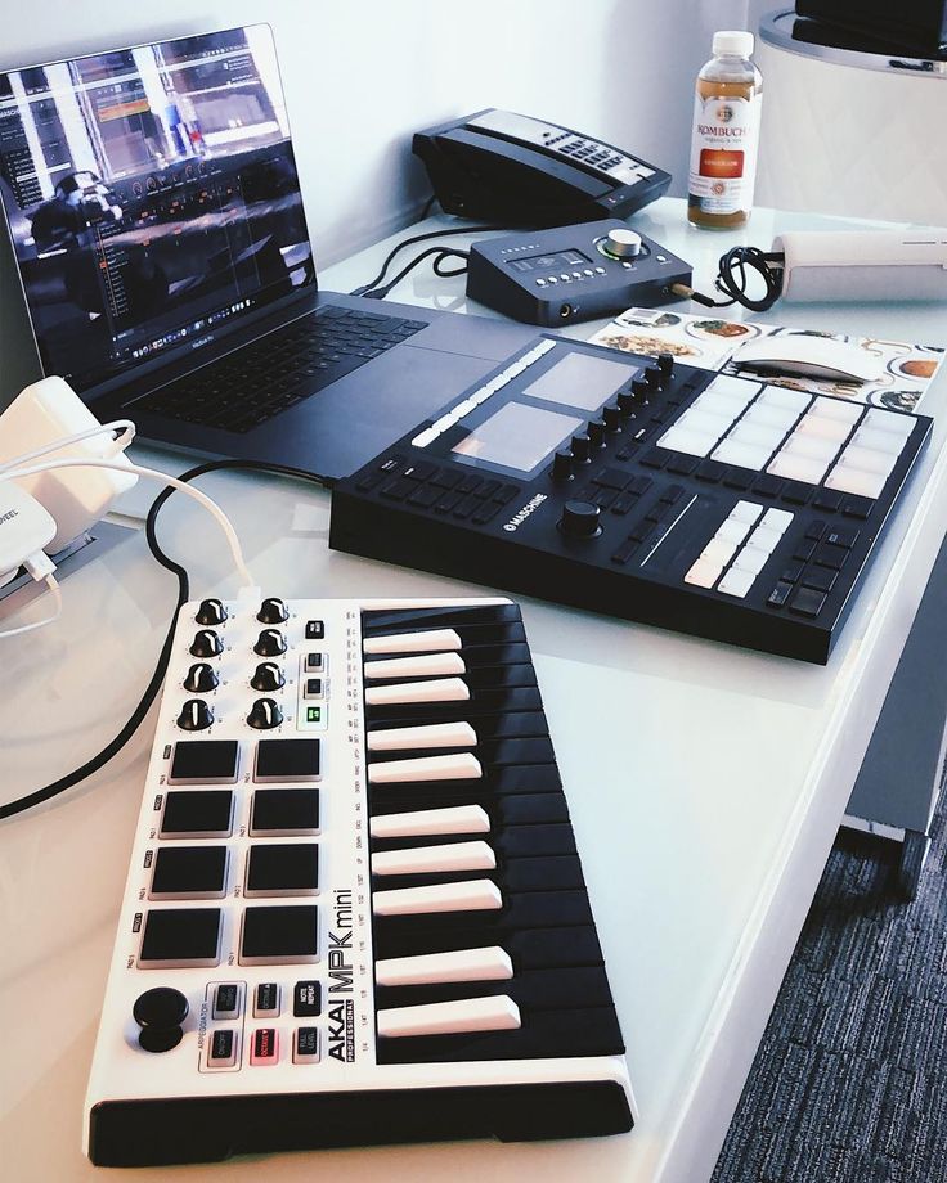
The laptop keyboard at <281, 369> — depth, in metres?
1.195 m
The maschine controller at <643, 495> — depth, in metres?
0.986 m
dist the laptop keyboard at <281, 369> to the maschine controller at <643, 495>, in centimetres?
31.5 cm
